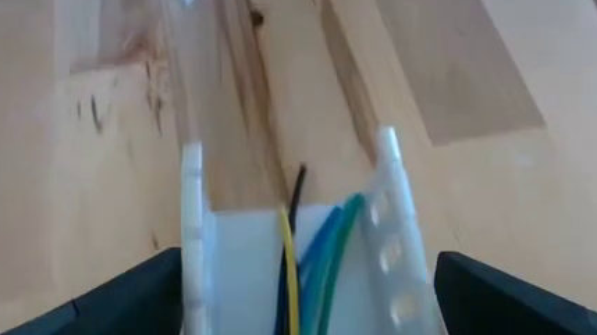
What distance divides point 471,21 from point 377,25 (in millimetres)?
39

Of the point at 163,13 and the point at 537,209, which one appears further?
the point at 163,13

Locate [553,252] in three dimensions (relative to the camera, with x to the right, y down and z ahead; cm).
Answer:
(8.1, 2.7, 14.6)

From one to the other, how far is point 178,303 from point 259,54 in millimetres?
112

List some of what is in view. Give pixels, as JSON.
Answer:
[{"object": "cables", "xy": [304, 292]}]

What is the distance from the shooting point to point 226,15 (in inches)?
7.31

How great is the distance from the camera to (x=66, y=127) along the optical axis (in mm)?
158

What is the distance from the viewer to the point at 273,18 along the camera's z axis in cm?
18.6

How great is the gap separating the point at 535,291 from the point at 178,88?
0.133 m

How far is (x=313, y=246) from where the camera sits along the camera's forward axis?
14.1 cm

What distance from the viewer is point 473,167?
159 mm

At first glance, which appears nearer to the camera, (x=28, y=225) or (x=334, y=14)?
(x=28, y=225)

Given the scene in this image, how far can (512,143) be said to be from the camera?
16.5 cm

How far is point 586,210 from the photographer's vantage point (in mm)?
154

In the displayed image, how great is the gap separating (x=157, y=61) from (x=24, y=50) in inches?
2.11

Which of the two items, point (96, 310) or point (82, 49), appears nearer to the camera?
point (96, 310)

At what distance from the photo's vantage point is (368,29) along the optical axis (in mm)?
186

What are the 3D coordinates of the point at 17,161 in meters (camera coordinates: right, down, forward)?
(-0.098, -0.002, 0.151)
